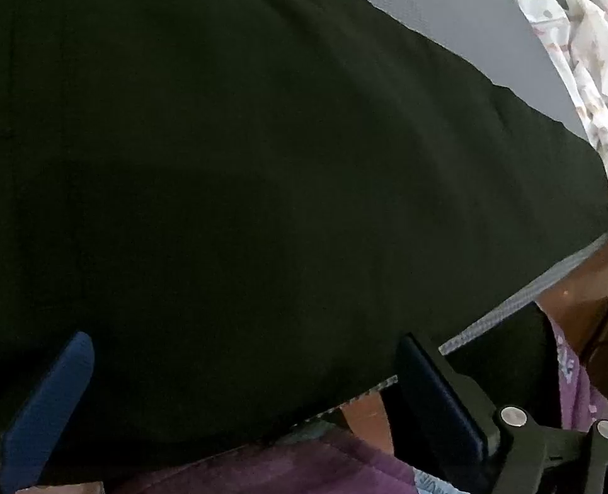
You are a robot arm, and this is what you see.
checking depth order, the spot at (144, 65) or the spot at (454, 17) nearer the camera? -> Of the spot at (454, 17) and the spot at (144, 65), the one nearer the lens is the spot at (144, 65).
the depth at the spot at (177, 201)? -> The camera depth at the spot at (177, 201) is 11.6 cm.
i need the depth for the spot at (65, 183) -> The camera depth at the spot at (65, 183) is 9.4 cm.
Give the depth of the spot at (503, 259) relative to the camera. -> Along the camera's viewing axis, the spot at (503, 259) is 23.9 cm out.
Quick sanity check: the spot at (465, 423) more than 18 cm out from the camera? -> No
